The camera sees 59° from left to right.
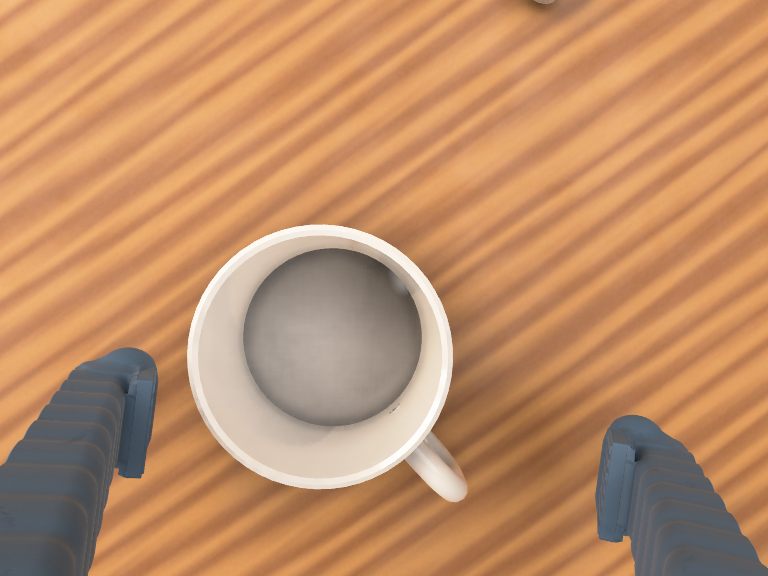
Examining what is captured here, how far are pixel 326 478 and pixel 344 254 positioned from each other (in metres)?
0.117

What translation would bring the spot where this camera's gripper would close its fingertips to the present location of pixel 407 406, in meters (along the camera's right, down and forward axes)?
(0.013, -0.011, 0.005)

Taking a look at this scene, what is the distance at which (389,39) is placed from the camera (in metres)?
0.337

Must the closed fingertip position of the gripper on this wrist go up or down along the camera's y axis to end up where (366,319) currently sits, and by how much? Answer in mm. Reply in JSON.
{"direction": "up", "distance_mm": 49}

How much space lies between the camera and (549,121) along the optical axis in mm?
339

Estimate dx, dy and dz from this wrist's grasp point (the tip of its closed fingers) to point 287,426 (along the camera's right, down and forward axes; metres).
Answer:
(-0.042, 0.000, 0.019)

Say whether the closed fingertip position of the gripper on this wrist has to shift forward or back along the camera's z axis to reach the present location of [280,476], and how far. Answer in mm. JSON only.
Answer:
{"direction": "back", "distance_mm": 42}

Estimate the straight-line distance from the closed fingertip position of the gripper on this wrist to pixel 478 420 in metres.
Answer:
0.068

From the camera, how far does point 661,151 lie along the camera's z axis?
34.1cm

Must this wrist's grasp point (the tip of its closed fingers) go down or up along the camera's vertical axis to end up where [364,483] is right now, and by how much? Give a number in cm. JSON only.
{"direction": "down", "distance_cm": 3.5}

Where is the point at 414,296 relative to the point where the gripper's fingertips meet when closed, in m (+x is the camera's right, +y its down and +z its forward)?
(0.017, -0.060, 0.020)

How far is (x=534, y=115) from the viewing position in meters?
0.339

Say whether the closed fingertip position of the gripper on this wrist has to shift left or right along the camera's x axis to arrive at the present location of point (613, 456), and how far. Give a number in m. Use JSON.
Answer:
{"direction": "right", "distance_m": 0.089}

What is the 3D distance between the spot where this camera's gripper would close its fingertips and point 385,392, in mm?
41

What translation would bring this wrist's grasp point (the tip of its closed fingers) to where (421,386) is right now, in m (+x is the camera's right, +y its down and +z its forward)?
(0.019, -0.021, 0.001)

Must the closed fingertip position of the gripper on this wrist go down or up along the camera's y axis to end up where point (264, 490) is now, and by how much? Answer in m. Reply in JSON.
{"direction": "down", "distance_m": 0.038}

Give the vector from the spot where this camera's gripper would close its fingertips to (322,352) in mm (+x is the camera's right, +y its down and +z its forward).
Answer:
(-28, -32, 38)

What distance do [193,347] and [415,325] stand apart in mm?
119

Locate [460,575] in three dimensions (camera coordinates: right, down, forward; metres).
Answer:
(0.039, 0.146, 0.344)

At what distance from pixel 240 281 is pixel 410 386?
9.9 cm
